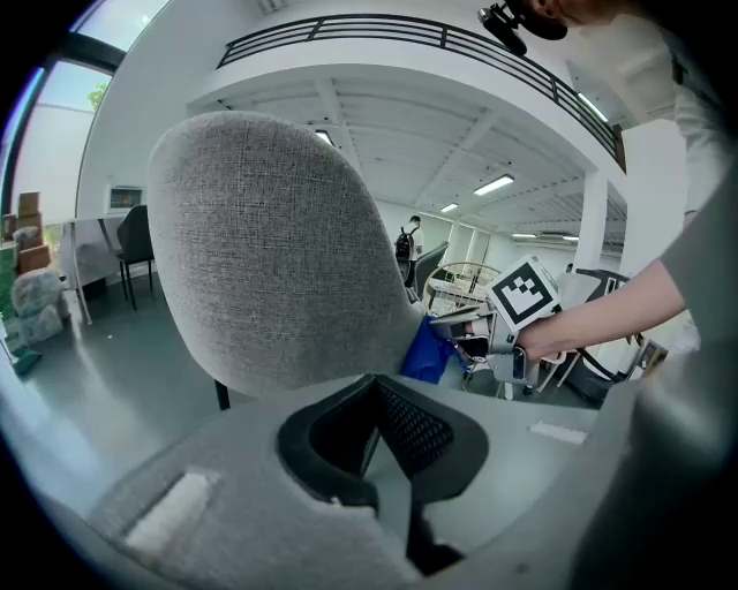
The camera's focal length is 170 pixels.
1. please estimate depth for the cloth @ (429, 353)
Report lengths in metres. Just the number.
0.252
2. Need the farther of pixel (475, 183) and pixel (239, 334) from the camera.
pixel (475, 183)
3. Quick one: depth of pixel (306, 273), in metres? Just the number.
0.111
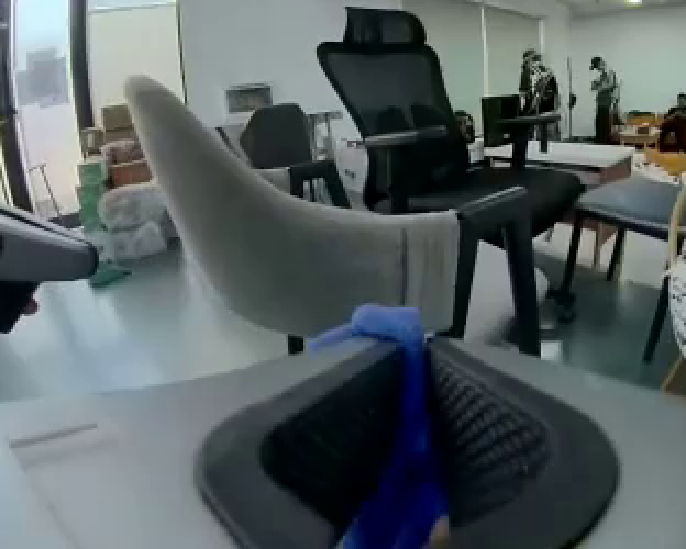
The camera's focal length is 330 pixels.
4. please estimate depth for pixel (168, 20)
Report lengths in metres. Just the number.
2.458
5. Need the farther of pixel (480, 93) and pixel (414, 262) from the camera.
pixel (480, 93)
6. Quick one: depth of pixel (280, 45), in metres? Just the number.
2.666
